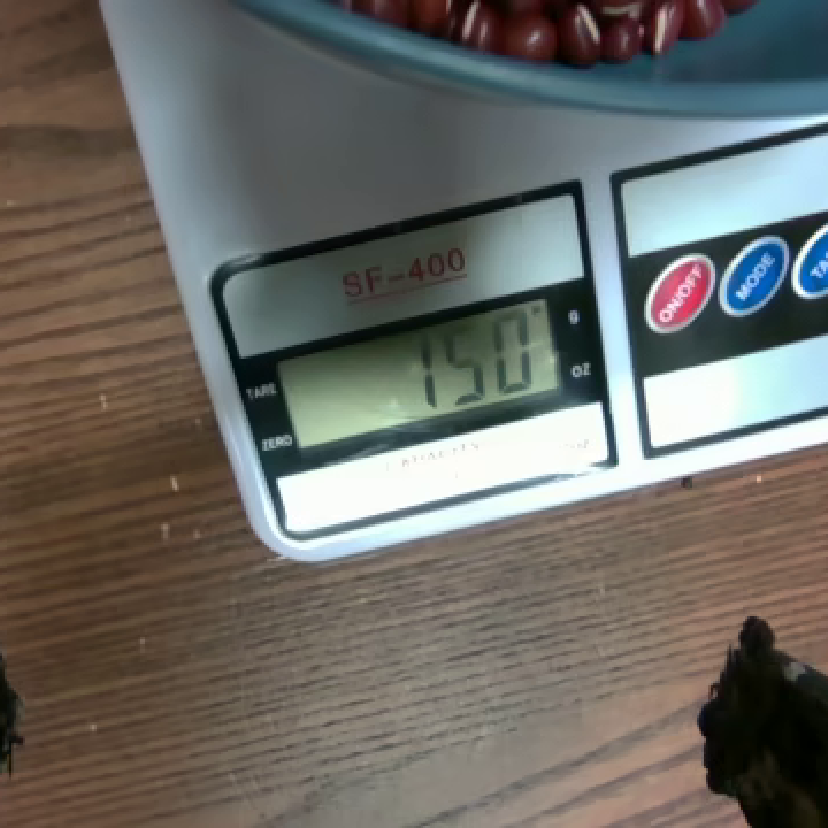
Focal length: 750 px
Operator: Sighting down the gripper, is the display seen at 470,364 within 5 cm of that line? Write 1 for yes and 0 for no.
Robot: 1
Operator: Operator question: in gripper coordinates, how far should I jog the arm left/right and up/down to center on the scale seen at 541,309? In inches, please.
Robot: right 1.2; up 1.1
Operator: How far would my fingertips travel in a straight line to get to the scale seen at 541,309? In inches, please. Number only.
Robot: 3.0
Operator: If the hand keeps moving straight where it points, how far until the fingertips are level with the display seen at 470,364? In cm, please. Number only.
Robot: 6.1
